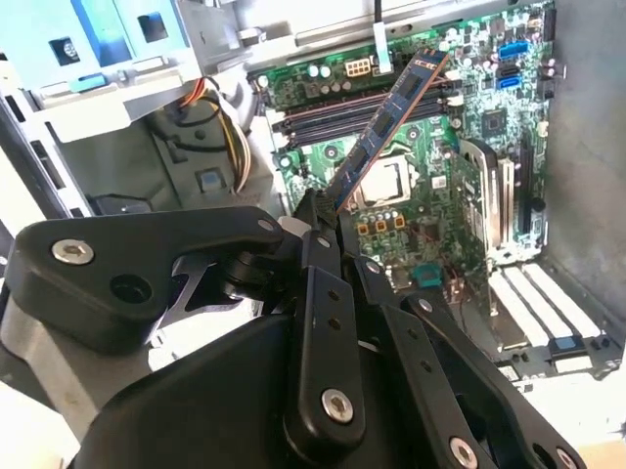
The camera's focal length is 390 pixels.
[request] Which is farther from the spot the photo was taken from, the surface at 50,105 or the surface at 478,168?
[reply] That would be the surface at 478,168.
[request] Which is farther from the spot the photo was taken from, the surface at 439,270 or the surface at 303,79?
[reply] That would be the surface at 439,270.
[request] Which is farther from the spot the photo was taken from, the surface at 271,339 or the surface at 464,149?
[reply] That would be the surface at 464,149.
